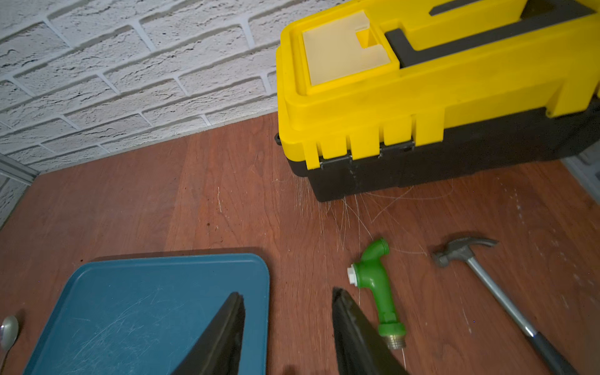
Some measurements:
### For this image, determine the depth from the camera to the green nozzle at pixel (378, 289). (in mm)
~227 mm.

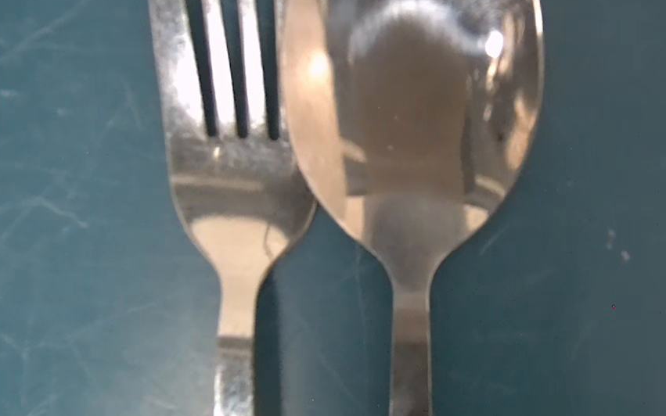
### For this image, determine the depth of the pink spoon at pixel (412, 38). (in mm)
~74 mm.

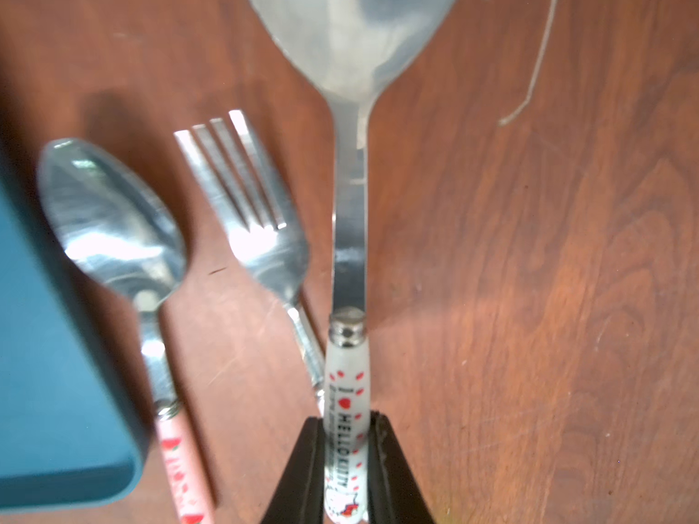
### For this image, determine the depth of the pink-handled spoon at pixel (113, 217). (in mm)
~81 mm.

